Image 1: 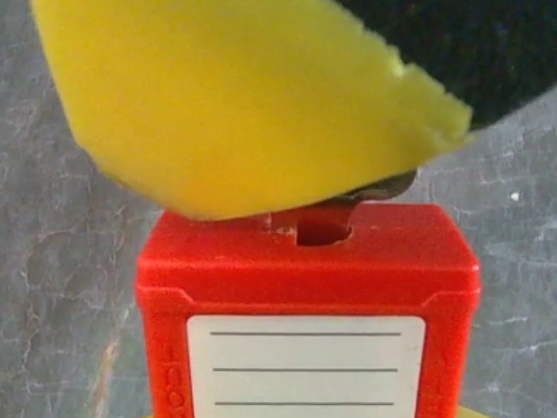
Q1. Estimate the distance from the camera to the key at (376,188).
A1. About 1.9 in.

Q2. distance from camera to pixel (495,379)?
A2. About 6.8 in.

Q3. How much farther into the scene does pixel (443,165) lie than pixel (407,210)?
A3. About 5.0 in.

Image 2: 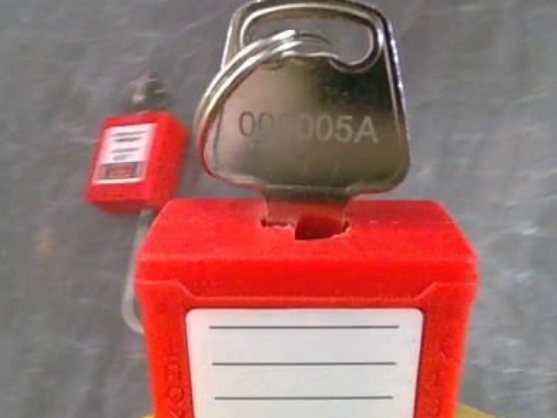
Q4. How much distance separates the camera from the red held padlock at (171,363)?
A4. About 2.5 in.

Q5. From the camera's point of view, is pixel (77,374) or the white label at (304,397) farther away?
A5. Pixel (77,374).

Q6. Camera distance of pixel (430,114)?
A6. About 9.0 in.

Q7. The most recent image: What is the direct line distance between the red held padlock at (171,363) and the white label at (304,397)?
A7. About 0.6 in.

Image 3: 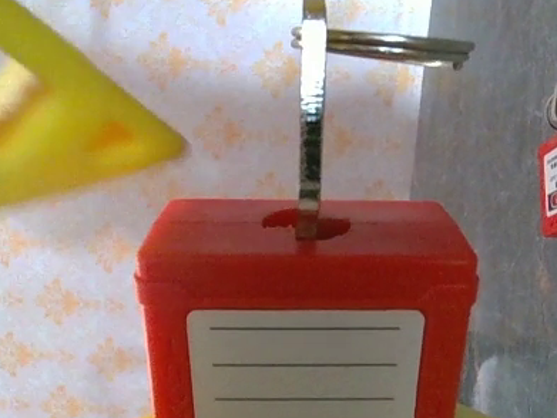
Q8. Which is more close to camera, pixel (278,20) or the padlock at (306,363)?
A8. The padlock at (306,363).

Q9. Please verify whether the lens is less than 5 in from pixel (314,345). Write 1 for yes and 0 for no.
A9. 1

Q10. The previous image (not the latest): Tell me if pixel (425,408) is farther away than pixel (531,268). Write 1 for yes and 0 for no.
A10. 0

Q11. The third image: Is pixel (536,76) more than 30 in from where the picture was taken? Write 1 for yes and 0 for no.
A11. 0

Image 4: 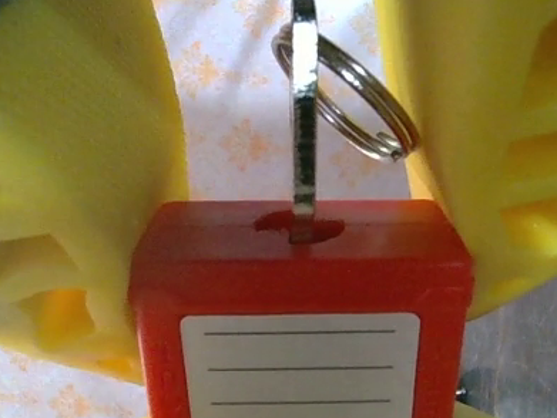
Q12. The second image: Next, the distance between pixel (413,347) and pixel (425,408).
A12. About 0.3 in.

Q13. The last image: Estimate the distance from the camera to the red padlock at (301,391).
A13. About 2.5 in.

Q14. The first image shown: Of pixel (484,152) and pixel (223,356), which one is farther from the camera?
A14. Pixel (484,152).

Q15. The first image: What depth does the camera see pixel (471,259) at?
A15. About 2.4 in.

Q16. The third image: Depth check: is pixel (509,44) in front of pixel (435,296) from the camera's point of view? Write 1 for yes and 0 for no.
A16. 0

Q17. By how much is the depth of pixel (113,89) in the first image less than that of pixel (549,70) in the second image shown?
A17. 6.6 in.

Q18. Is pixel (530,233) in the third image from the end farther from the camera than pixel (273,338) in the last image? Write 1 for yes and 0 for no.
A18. 1

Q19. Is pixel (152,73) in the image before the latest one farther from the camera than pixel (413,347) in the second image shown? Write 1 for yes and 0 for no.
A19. 1

